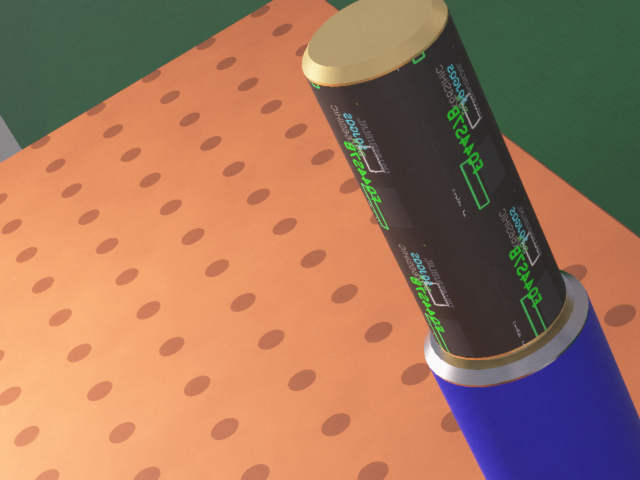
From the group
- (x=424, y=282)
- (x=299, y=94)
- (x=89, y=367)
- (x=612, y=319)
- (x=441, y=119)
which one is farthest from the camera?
(x=299, y=94)

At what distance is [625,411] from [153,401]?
1.735 feet

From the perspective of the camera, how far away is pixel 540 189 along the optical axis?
113.1 cm

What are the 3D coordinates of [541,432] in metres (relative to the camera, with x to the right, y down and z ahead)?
(0.083, 0.072, 0.625)

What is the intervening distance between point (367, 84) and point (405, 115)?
0.017 meters

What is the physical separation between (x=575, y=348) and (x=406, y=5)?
0.474 feet

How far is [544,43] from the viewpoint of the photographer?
274.2 cm

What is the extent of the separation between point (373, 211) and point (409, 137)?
4.4 centimetres

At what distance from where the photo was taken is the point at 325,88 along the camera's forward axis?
0.555 m

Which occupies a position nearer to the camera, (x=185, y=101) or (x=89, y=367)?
(x=89, y=367)

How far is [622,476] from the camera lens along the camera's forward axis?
2.126 feet

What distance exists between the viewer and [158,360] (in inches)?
45.54

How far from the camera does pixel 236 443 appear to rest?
1.049 meters

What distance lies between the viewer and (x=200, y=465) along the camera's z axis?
1.046 metres

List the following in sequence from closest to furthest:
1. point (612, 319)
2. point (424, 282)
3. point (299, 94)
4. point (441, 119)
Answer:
point (441, 119)
point (424, 282)
point (612, 319)
point (299, 94)

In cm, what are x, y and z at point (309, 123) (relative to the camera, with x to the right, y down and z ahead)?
(-0.8, -9.2, 133.2)

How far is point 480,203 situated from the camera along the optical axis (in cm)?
57.7

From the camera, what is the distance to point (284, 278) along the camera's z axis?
1.173 metres

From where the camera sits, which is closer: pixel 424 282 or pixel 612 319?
pixel 424 282

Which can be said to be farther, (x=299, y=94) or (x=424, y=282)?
(x=299, y=94)

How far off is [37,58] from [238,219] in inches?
93.87

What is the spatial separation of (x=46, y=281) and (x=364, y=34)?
2.577 feet

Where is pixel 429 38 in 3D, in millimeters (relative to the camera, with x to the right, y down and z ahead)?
(36, -66, 547)
